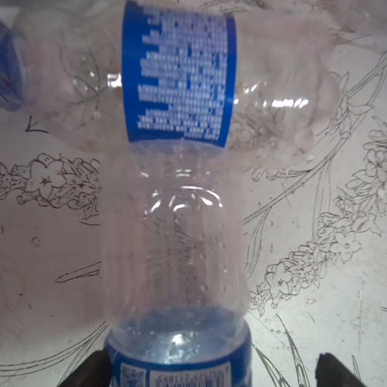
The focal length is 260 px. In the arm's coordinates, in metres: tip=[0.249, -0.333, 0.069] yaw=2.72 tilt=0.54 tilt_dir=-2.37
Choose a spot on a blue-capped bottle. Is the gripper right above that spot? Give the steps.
Blue-capped bottle: at (173, 73)
Spot straight below the gripper: (214, 367)
Gap right in the picture ≈ -0.016 m
Gap up in the picture ≈ 0.100 m
Picture right, in the arm's axes = (cos(yaw), sin(yaw)) = (cos(2.72), sin(2.72)) = (-0.912, 0.409)
Picture up, in the arm's axes = (-sin(yaw), cos(yaw)) = (-0.409, -0.912)
Move = gap right * picture right + gap up * picture up = -0.016 * (-0.912, 0.409) + 0.100 * (-0.409, -0.912) = (-0.026, -0.098) m
Target = tip + move = (0.249, -0.333) + (-0.026, -0.098) = (0.223, -0.431) m
Length of the move = sqrt((-0.026)^2 + (-0.098)^2) = 0.101 m
Lined up (within 0.02 m)? 0.101 >= 0.02, so no
